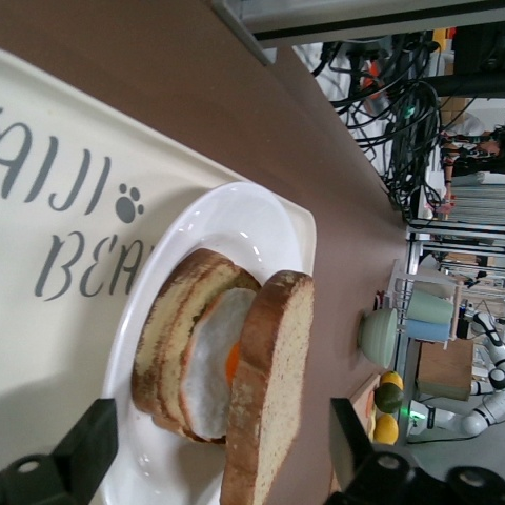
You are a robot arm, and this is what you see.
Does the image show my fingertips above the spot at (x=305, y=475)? yes
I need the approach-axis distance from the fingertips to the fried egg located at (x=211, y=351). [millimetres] 67
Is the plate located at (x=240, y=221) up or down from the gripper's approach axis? up
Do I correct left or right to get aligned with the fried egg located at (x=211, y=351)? left
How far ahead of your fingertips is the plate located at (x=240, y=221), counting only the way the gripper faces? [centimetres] 12.5
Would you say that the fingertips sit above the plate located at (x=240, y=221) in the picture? no
